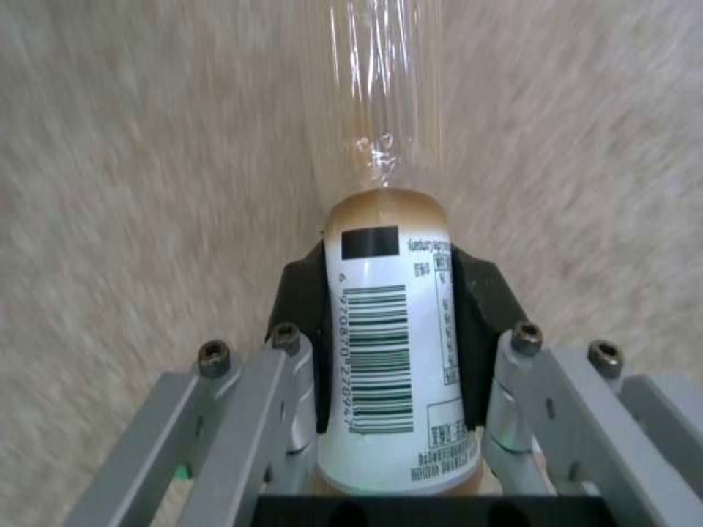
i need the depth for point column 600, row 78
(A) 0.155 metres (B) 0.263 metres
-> A
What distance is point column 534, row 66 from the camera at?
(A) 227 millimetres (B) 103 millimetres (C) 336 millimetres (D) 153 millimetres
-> D
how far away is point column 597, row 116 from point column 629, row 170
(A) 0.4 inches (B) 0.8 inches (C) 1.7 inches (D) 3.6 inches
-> B
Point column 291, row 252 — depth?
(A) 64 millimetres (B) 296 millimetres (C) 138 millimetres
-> C
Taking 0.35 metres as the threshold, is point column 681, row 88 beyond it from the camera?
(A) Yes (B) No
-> B
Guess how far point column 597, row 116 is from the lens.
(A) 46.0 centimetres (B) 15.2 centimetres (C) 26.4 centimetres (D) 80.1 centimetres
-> B
